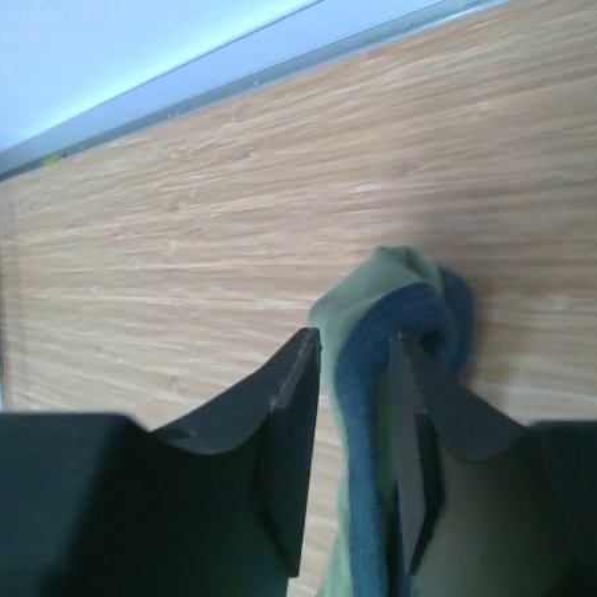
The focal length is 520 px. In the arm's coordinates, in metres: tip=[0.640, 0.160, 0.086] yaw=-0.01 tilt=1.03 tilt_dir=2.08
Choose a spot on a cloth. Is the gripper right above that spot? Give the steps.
Cloth: pixel (400, 291)
Spot straight below the gripper: (362, 337)
Offset right in the image: about 0.005 m
Offset up in the image: about 0.013 m
Image right, in the arm's axes = (cos(yaw), sin(yaw)) = (cos(-0.01), sin(-0.01)) = (1.000, -0.010)
Image up, in the arm's axes = (-sin(yaw), cos(yaw)) = (0.010, 1.000)
Move = offset right * image right + offset up * image up = 0.005 * (1.000, -0.010) + 0.013 * (0.010, 1.000) = (0.005, 0.013) m
Target = tip + move = (0.640, 0.160) + (0.005, 0.013) = (0.645, 0.173) m
Distance to move = sqrt(0.005^2 + 0.013^2) = 0.014 m
Lined up (within 0.02 m)? 0.014 < 0.02, so yes
